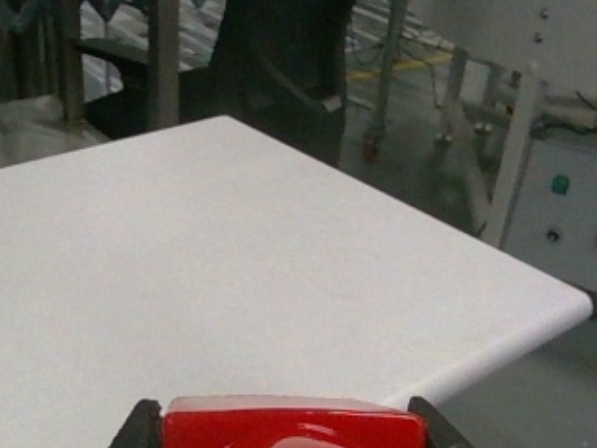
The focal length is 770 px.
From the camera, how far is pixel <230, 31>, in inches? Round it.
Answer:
55 in
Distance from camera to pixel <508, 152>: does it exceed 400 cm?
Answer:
Nope
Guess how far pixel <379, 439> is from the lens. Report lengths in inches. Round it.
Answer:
4 in
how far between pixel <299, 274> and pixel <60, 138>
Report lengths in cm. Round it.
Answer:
104 cm
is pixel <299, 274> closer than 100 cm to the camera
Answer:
Yep
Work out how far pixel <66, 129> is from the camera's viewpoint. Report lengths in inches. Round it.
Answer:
63 in
